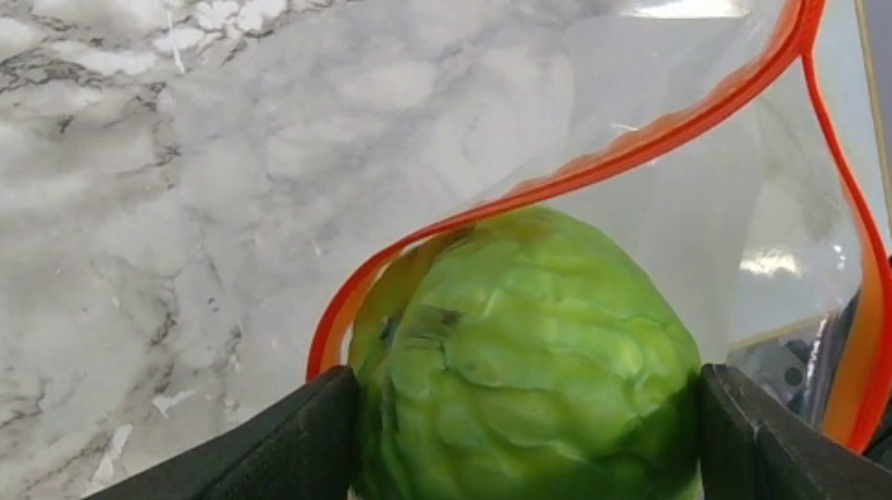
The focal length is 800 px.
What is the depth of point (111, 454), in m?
0.293
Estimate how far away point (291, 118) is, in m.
0.372
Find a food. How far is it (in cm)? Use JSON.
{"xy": [523, 359], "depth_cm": 12.0}
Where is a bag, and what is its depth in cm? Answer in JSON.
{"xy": [350, 144], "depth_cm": 40.1}
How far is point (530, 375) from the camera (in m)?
0.120
